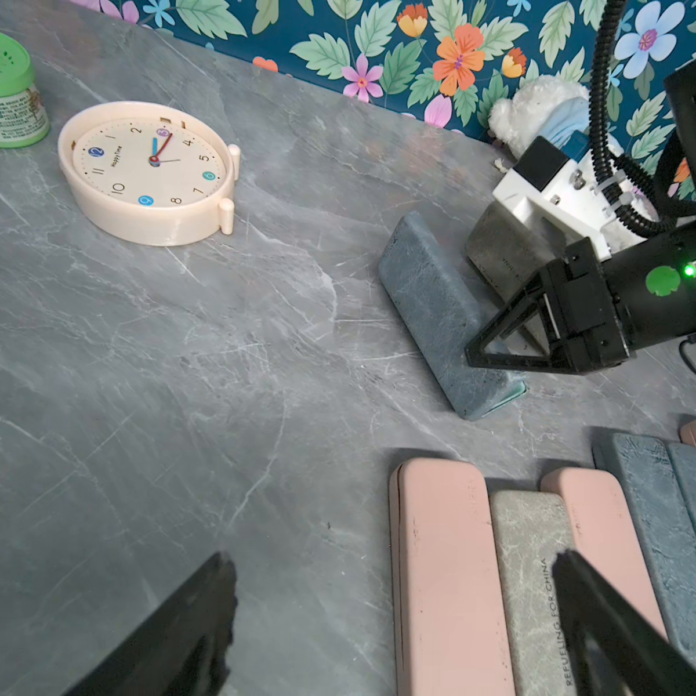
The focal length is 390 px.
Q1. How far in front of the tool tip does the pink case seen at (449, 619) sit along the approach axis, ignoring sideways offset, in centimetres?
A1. 8.0 centimetres

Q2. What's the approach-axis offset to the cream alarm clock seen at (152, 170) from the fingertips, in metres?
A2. 0.290 metres

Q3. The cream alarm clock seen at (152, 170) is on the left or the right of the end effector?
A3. left

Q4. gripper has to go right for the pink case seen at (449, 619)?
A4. yes

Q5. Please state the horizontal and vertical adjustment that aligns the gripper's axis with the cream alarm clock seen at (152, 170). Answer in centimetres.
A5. left by 20.8 centimetres, then up by 6.7 centimetres

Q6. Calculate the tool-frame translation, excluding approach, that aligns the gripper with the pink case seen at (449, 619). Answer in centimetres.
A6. right by 2.8 centimetres, then down by 15.8 centimetres

